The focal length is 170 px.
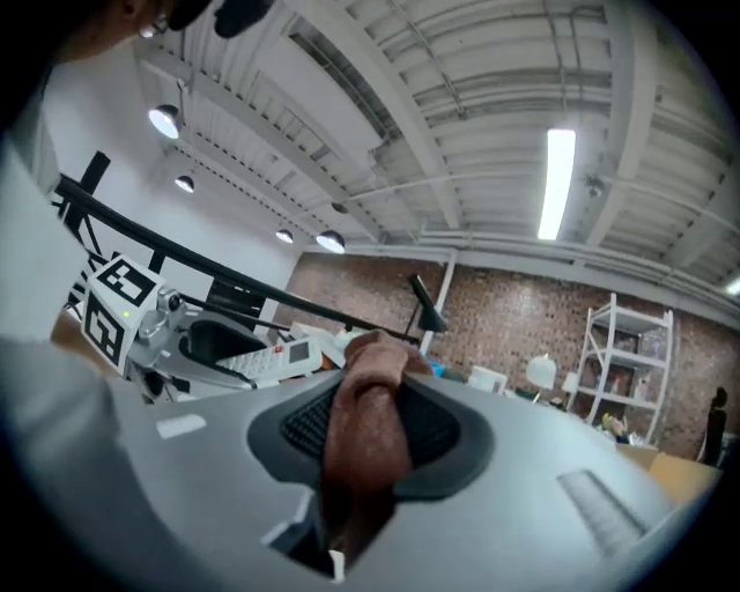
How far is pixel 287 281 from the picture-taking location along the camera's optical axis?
6.137 m

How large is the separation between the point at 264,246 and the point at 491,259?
20.494 ft

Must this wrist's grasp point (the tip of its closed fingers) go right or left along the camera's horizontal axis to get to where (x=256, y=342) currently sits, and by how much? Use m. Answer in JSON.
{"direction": "left", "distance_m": 0.141}

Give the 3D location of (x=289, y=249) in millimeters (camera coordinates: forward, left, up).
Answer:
(5924, 2969, 1455)

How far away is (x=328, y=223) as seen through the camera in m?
4.732

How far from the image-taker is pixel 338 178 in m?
2.749

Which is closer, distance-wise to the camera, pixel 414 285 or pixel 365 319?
pixel 414 285

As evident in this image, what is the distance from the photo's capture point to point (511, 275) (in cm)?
213.5

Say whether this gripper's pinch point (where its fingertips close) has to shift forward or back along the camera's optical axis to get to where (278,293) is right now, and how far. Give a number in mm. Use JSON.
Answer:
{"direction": "forward", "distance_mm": 910}

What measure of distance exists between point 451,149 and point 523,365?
2702mm

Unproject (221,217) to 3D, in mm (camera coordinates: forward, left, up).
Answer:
(4104, 4536, 2157)

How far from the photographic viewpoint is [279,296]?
1.026 metres

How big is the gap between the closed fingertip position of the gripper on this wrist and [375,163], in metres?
2.261

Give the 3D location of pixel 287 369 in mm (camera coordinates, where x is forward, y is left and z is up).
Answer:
(165, 89, -85)

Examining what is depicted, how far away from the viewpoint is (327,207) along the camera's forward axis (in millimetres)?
3860

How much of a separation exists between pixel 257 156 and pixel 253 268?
3595mm

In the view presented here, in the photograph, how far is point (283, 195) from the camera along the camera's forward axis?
3.947 meters

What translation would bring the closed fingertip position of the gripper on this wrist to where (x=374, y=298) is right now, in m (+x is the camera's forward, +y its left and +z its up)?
(3.465, -0.060, -0.145)

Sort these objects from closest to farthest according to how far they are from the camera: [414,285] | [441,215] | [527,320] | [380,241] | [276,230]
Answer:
[414,285] < [527,320] < [441,215] < [380,241] < [276,230]

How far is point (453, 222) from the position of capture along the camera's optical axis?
228.2cm

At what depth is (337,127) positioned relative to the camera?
1429 millimetres

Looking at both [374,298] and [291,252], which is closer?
[374,298]

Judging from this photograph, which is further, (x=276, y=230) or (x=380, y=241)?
(x=276, y=230)

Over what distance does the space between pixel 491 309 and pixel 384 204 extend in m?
2.493

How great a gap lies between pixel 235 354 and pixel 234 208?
20.862 feet

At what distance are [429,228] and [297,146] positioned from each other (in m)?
2.645

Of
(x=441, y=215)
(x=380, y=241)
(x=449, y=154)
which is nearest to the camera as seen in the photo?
(x=449, y=154)
